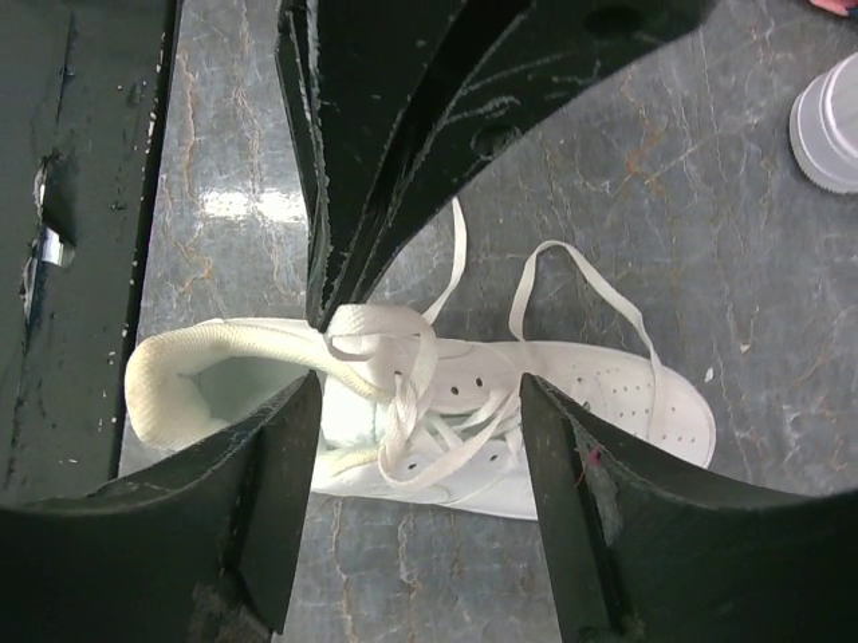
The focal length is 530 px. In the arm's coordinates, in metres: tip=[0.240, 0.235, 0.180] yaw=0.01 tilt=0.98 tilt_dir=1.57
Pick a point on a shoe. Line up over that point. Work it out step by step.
Shoe: at (421, 418)
Where the gripper would land: (419, 391)
Offset right in the picture ≈ 0.001 m
Offset up in the picture ≈ -0.011 m
Picture right, in the arm's axes = (cos(yaw), sin(yaw)) = (cos(0.01), sin(0.01)) = (1.000, 0.010)
Picture up, in the arm's axes = (-sin(yaw), cos(yaw)) = (-0.010, 1.000)
Move = offset right * picture right + offset up * picture up = 0.001 * (1.000, 0.010) + (-0.011) * (-0.010, 1.000) = (0.001, -0.011) m
New position = tip + move = (0.240, 0.235) + (0.001, -0.011) = (0.241, 0.224) m
Length of the move = sqrt(0.001^2 + (-0.011)^2) = 0.011 m
Lined up before moving (within 0.02 m)? 0.011 < 0.02, so yes
